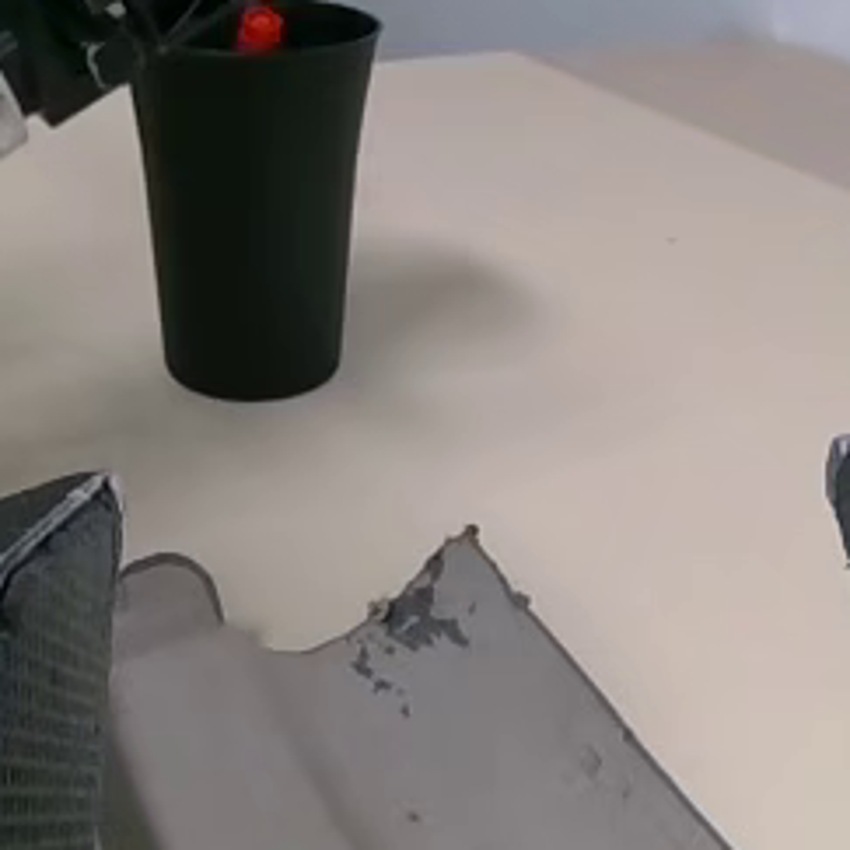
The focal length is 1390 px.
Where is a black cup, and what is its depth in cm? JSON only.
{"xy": [281, 243], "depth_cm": 41.7}
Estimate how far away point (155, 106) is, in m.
0.39
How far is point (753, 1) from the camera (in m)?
0.91
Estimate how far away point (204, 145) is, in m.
0.39
